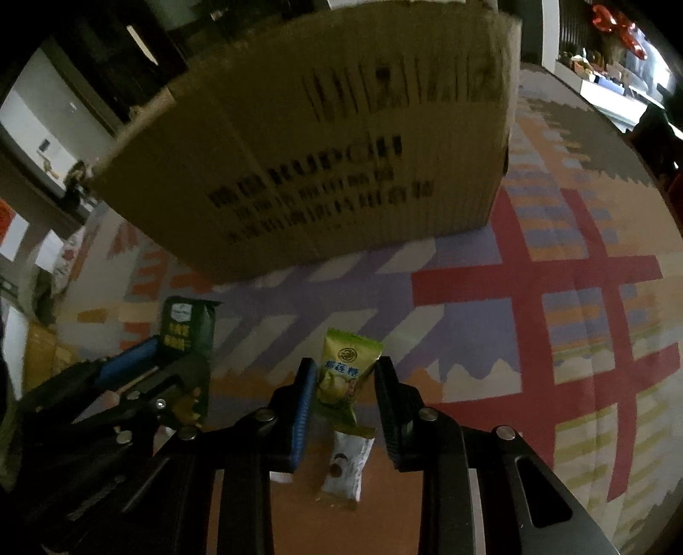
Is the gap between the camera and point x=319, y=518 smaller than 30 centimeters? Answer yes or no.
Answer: Yes.
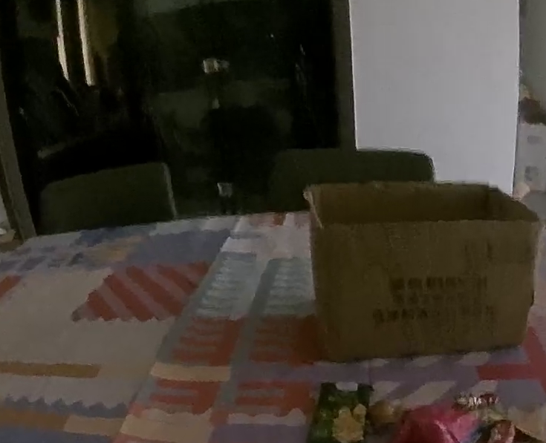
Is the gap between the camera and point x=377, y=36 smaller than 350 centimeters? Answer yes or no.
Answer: Yes.
